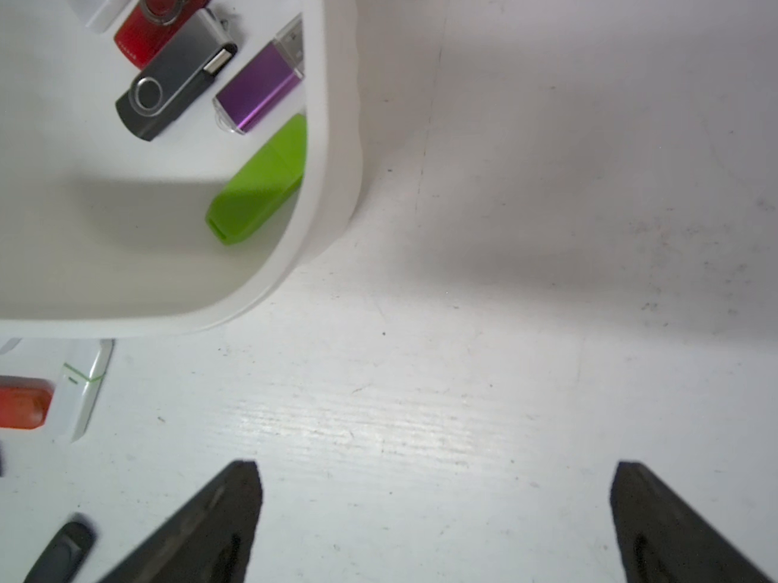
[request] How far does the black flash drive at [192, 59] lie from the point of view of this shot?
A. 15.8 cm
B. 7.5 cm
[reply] A
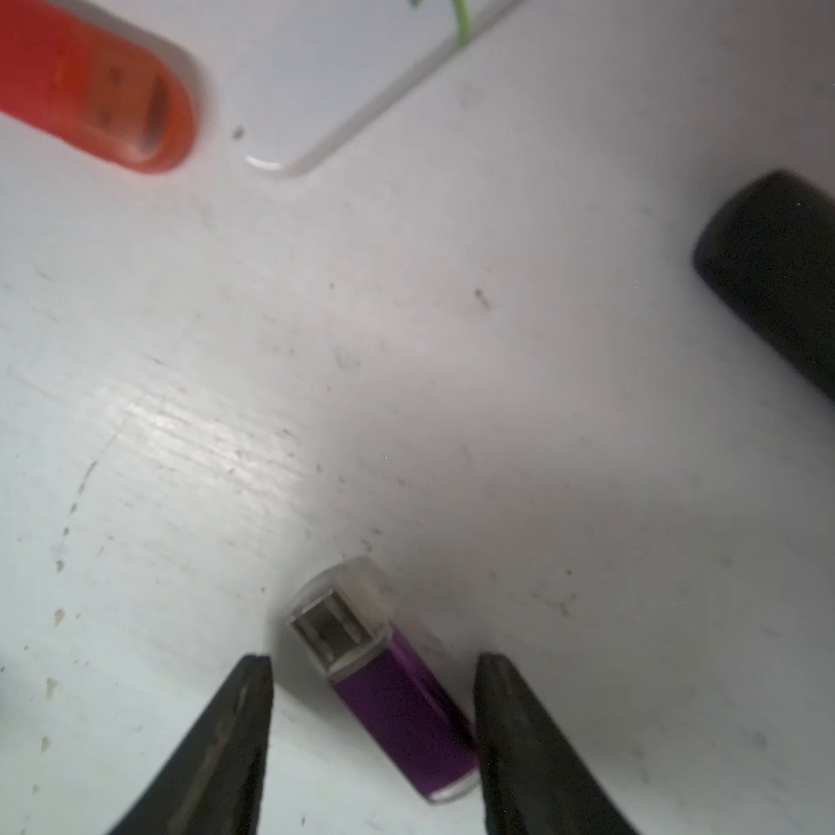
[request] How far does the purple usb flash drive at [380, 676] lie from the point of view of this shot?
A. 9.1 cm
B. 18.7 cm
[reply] A
